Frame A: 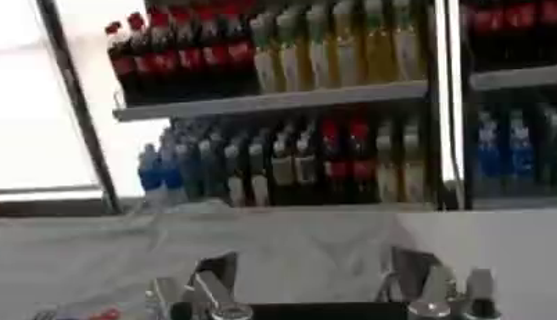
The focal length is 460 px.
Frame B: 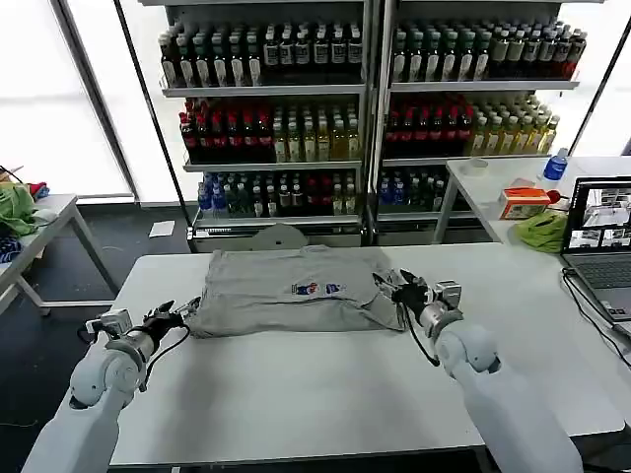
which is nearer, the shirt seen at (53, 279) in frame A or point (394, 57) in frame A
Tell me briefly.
The shirt seen at (53, 279) in frame A, it seems.
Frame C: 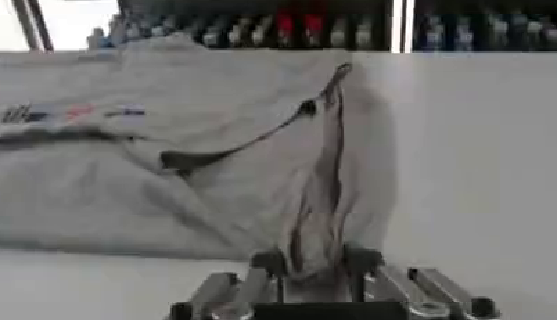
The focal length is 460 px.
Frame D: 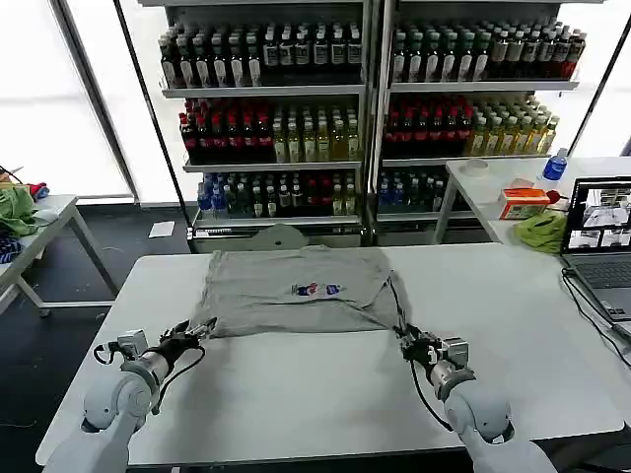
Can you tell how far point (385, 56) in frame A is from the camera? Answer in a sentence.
I'd say 110.7cm.
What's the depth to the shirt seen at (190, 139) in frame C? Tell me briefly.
Roughly 34.1cm.
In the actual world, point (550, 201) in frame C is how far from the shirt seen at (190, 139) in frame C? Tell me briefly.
Looks like 24.0cm.
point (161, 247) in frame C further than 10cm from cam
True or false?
true
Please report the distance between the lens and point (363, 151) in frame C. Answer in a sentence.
The camera is 31.6cm from point (363, 151) in frame C.
